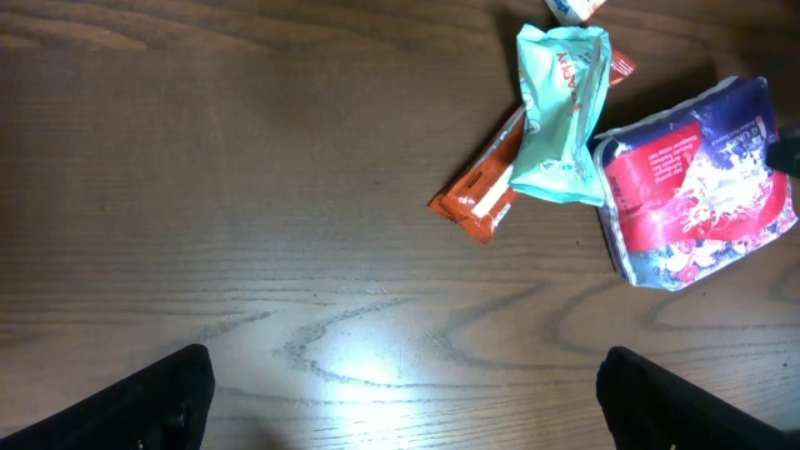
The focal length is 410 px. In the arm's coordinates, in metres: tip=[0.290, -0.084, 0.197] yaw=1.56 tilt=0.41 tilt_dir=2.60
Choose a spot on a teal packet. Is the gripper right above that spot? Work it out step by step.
Teal packet: at (565, 54)
Going straight down, the gripper lands at: (340, 242)
Gap right in the image ~ 0.139 m
Gap up in the image ~ 0.128 m
Image right, in the arm's axes = (cos(yaw), sin(yaw)) = (cos(1.56), sin(1.56)) = (0.011, 1.000)
Image up, in the arm's axes = (-sin(yaw), cos(yaw)) = (-1.000, 0.011)
Move = gap right * image right + gap up * image up = 0.139 * (0.011, 1.000) + 0.128 * (-1.000, 0.011) = (-0.126, 0.140) m
New position = tip + move = (0.290, -0.084) + (-0.126, 0.140) = (0.164, 0.056) m
Distance to move = sqrt((-0.126)**2 + 0.140**2) = 0.188 m
Lined up (within 0.02 m)? 0.188 >= 0.02, so no
